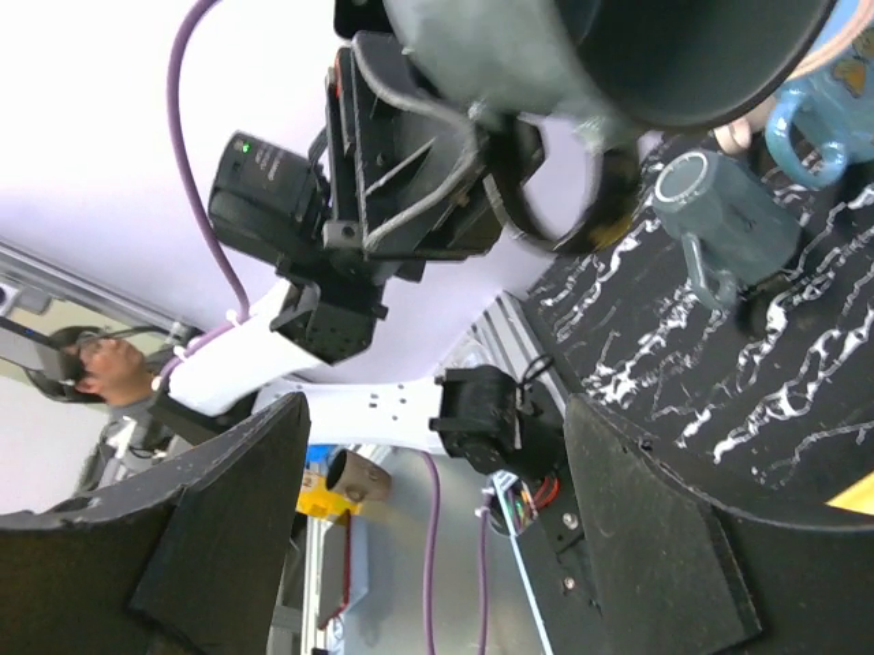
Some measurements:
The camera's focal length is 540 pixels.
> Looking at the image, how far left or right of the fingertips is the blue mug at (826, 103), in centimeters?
Right: 29.0 cm.
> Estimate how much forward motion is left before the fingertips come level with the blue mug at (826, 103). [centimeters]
30.3 cm.
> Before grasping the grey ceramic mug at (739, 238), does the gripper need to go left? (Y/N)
N.
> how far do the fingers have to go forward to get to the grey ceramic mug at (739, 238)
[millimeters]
254 mm.
